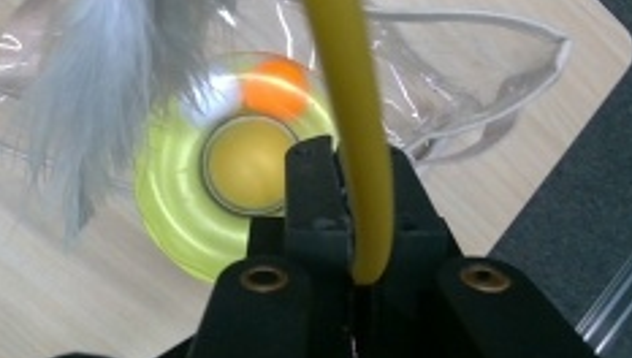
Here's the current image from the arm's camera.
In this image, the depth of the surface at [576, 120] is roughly 53.5 cm.
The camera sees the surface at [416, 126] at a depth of 49.9 cm.
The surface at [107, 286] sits 44.9 cm from the camera.
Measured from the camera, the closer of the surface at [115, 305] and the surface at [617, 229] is the surface at [115, 305].
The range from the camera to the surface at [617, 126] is 129.2 cm.
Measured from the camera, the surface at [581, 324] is 129.8 cm away.
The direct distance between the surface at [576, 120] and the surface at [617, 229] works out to 88.8 cm.
